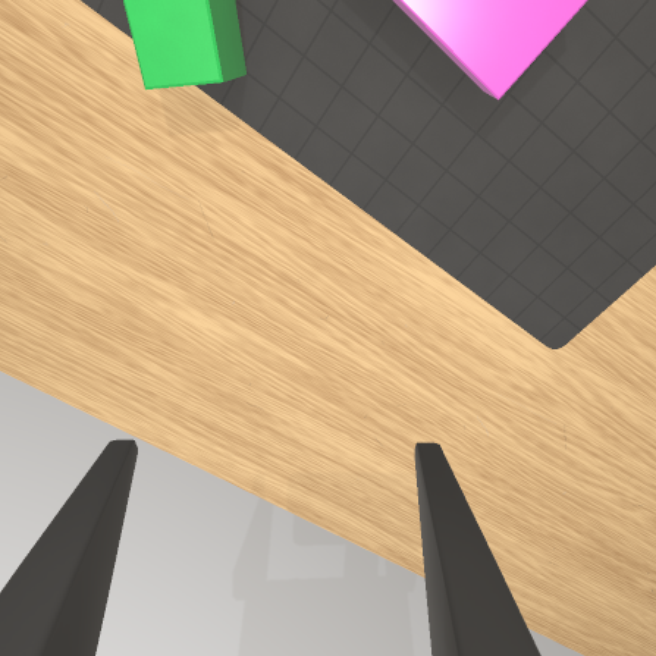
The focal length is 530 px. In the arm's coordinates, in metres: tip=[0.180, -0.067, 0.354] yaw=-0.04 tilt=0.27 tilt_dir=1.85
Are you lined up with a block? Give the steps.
Block: pixel (185, 41)
Where the gripper would land: (344, 177)
Error right in the picture ~ -0.077 m
Error up in the picture ~ 0.075 m
Picture right, in the arm's axes = (cos(yaw), sin(yaw)) = (cos(-0.04), sin(-0.04)) = (0.999, -0.040)
Picture up, in the arm's axes = (-sin(yaw), cos(yaw)) = (0.040, 0.999)
Move = error right * picture right + error up * picture up = -0.077 * (0.999, -0.040) + 0.075 * (0.040, 0.999) = (-0.074, 0.078) m
Goal = tip + move = (0.180, -0.067) + (-0.074, 0.078) = (0.106, 0.011) m
Length of the move = sqrt((-0.074)**2 + 0.078**2) = 0.108 m
Lined up (within 0.02 m)? 0.108 >= 0.02, so no
